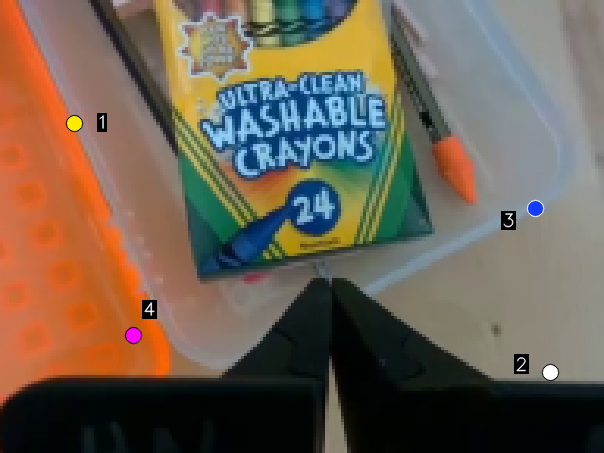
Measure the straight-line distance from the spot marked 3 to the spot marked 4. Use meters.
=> Straight line: 0.152 m.
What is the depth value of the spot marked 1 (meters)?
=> 0.153 m, roughly.
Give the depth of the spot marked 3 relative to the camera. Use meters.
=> Around 0.150 m.
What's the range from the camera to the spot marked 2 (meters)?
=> About 0.145 m from the camera.
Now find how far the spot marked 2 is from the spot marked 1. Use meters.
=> ~0.198 m
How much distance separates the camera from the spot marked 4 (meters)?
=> About 0.143 m.
